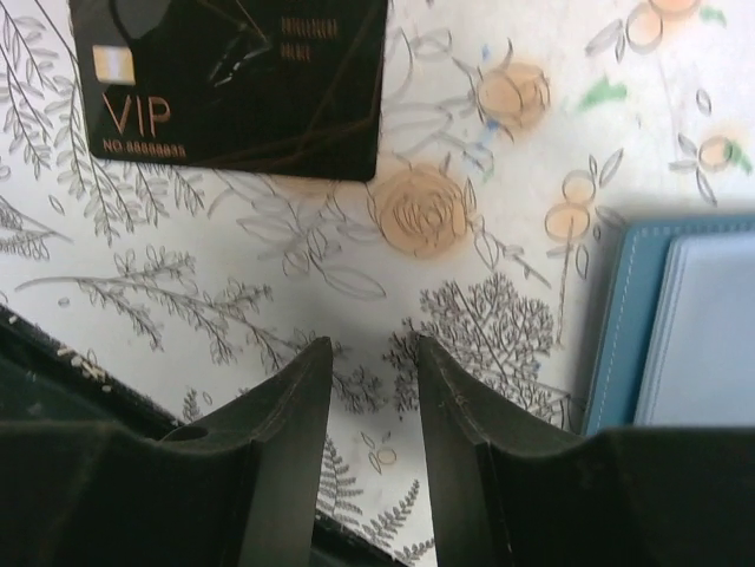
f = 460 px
How much space is there between your fingertips and the dark glossy card at pixel (248, 85)? I need it in centimetres. Roughly is fine. Number only.
=> 9
